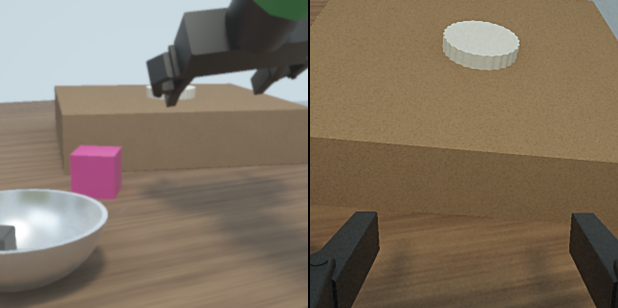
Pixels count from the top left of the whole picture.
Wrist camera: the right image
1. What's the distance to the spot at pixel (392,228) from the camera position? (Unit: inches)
It's roughly 9.3 in from the lens.
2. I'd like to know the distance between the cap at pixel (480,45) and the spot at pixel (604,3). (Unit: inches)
Roughly 104.4 in.
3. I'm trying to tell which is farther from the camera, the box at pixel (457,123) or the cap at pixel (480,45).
The farther one is the cap.
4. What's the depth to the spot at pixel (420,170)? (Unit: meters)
Depth: 0.221 m.
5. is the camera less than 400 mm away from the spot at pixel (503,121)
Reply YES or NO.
YES
